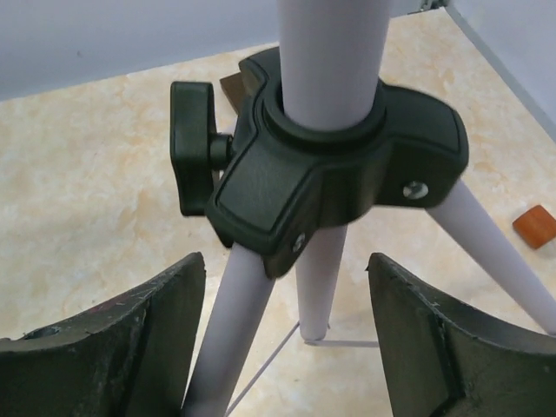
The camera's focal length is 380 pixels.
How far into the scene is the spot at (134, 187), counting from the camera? Maybe 39.1cm.
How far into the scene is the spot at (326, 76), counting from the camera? Maybe 7.2cm.
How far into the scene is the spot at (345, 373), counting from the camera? Maybe 28.8cm.
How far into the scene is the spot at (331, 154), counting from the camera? Maybe 8.1cm.
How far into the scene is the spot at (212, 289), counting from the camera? Maybe 33.0cm.
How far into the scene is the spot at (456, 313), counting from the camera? Maybe 8.6cm.
